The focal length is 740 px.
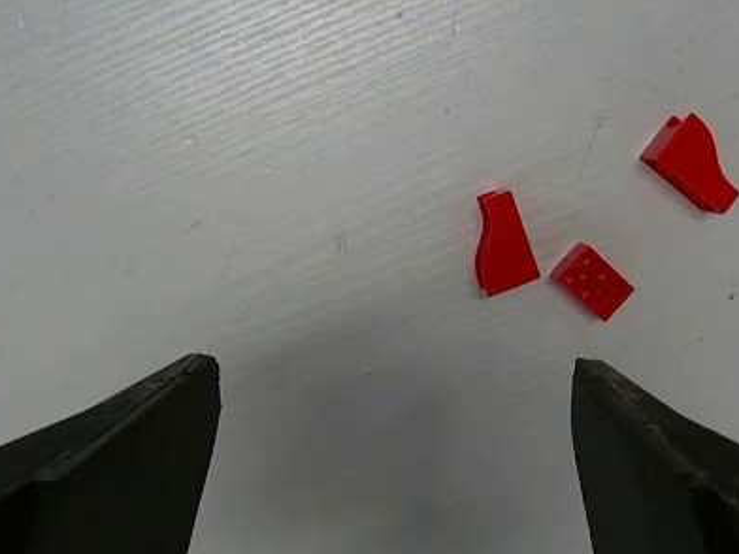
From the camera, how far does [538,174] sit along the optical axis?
255 millimetres

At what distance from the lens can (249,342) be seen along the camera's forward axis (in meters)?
0.262

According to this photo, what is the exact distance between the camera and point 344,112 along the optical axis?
250 millimetres

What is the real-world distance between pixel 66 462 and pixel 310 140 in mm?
174

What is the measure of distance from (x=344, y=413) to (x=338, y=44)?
5.02 inches

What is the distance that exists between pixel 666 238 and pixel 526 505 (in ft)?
0.367

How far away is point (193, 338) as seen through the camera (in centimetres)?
26.1

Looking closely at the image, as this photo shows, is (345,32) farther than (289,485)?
No

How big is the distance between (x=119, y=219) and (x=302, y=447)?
0.333 ft

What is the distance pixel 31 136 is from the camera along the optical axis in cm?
24.9

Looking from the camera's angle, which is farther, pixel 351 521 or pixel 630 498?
pixel 351 521

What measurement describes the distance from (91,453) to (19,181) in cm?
18.3

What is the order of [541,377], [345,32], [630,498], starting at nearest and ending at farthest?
1. [630,498]
2. [345,32]
3. [541,377]

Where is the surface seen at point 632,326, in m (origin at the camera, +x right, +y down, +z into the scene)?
(0.096, 0.018, 0.264)

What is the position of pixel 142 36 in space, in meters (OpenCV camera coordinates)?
(-0.073, -0.078, 0.245)

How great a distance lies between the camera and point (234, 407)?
0.871 ft

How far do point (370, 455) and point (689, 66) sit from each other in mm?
178

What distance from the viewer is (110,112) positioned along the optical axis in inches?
9.79

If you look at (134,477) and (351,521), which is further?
(351,521)

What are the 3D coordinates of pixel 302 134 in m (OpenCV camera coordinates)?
(-0.022, -0.048, 0.251)

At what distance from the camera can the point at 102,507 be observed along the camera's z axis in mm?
99

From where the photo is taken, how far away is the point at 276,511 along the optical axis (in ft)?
0.892

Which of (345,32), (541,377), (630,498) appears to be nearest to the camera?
(630,498)
